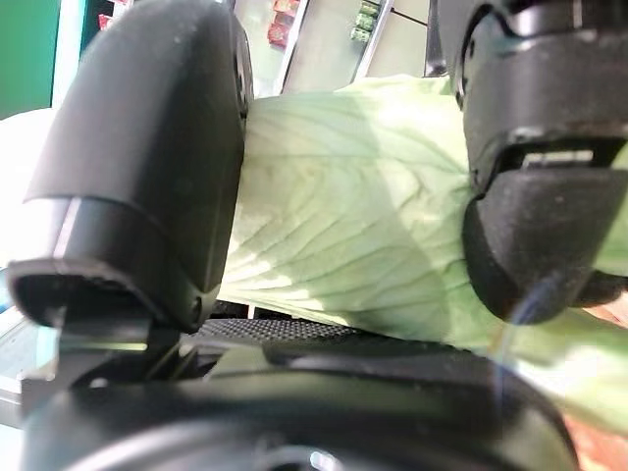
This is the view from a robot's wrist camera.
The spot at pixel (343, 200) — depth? Around 3.1 inches.
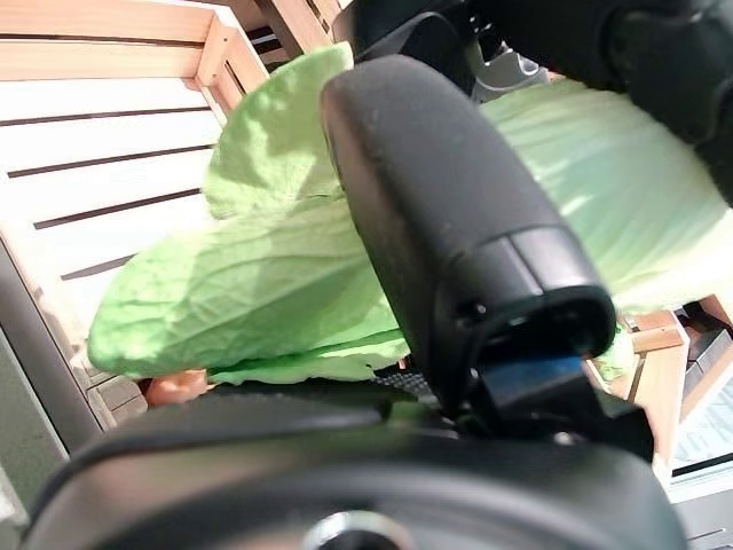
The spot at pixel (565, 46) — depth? Around 4.2 inches.
